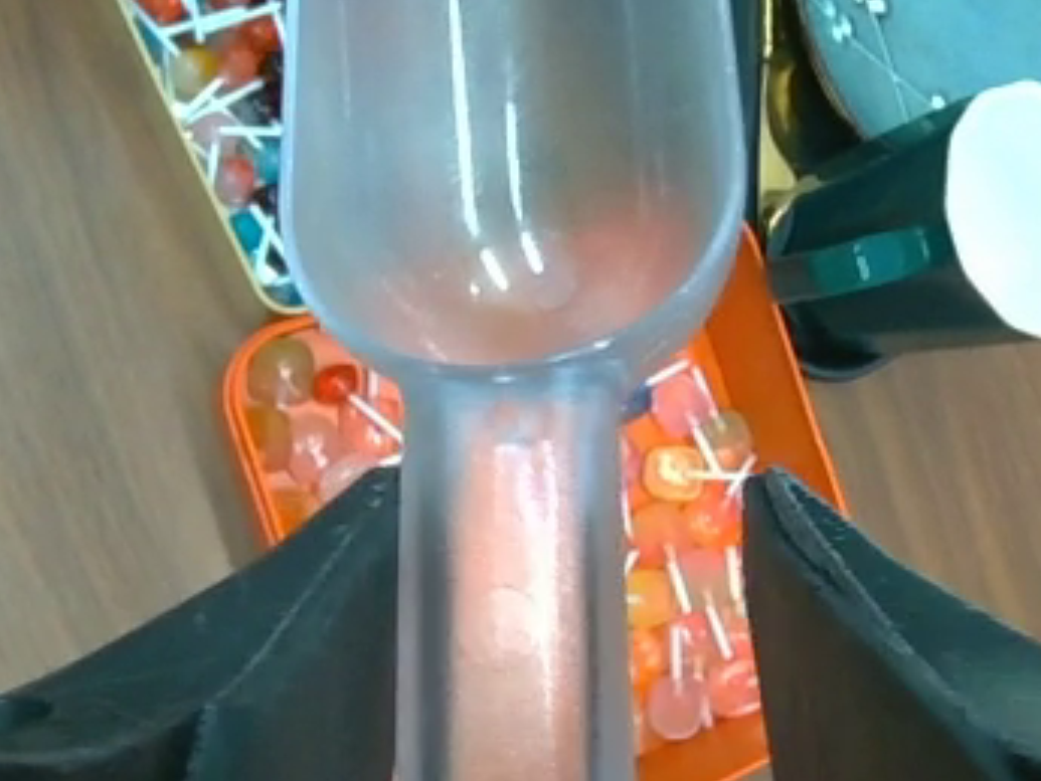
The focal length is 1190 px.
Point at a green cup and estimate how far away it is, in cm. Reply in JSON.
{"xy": [961, 230], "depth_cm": 36.6}
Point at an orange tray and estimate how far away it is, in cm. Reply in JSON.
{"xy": [743, 351], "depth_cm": 43.0}
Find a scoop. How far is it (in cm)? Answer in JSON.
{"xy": [511, 209], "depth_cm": 14.7}
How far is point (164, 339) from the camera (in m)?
0.39
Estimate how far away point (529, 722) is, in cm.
12.9
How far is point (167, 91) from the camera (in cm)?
35.4
